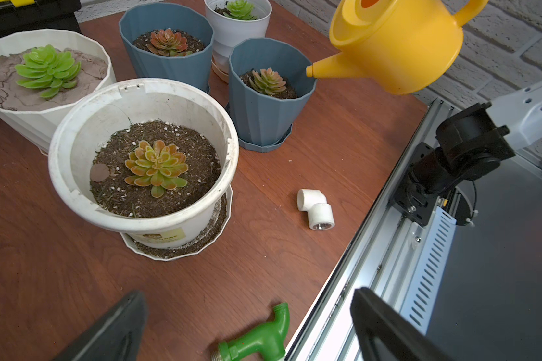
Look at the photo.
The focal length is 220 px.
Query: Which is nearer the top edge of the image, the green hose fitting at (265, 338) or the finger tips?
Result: The finger tips are closer to the top edge than the green hose fitting at (265, 338).
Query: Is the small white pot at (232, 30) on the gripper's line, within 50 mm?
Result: No
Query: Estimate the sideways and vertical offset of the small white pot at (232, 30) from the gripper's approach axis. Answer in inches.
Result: Shift 1.3 in to the left and 4.9 in up.
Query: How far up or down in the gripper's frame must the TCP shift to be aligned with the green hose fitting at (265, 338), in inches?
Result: Go 7.2 in down.
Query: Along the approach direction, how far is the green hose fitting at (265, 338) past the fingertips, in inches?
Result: Looks like 3.2 in.
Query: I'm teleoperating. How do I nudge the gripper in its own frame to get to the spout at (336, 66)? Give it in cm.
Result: Measured from the fingertips in the gripper frame, the spout at (336, 66) lies 11.1 cm to the right, 7.5 cm up and 24.7 cm forward.
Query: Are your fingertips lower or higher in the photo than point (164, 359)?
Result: In the photo, the fingertips appear higher than point (164, 359).
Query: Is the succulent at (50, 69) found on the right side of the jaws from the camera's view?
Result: No
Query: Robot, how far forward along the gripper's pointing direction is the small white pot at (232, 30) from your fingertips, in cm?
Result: 41.2 cm forward.
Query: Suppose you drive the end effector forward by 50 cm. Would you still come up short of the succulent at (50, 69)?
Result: No
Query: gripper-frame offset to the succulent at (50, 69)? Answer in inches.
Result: The hand-frame displacement from the fingertips to the succulent at (50, 69) is 9.1 in to the left, 2.9 in up and 8.5 in forward.
